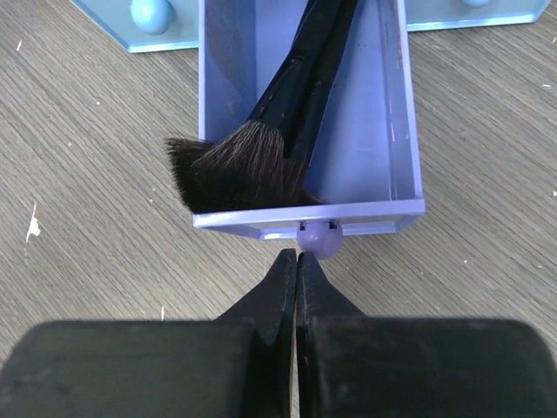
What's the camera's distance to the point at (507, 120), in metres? I'd estimate 0.179 metres.
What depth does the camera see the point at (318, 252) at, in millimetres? That's 148 millimetres.
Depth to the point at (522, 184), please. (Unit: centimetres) The camera is 17.3 centimetres from the point at (522, 184).
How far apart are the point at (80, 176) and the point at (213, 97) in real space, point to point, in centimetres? Estimated: 12.8 centimetres.
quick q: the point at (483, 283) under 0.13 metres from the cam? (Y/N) N
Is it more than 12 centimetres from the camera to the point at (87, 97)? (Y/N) Y
